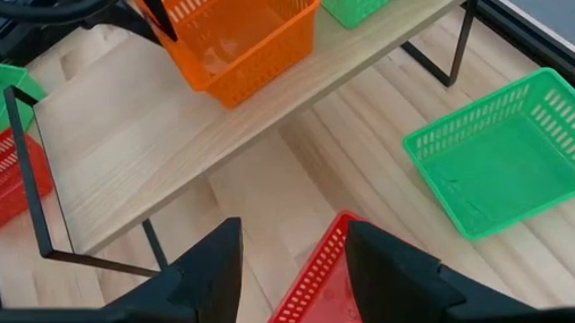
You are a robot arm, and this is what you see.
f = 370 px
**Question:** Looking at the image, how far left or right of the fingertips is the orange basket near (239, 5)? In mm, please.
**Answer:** Around 35 mm to the left.

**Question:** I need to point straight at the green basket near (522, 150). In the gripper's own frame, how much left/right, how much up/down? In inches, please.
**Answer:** You'd move 10.0 in to the right and 2.3 in down.

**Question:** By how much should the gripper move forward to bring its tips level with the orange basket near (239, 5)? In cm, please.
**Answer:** The orange basket near (239, 5): 30.6 cm.

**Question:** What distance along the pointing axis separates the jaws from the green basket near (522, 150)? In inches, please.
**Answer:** Around 10.3 in to go.

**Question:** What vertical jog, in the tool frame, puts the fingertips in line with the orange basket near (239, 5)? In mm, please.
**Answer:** It's 79 mm up in the gripper's frame.

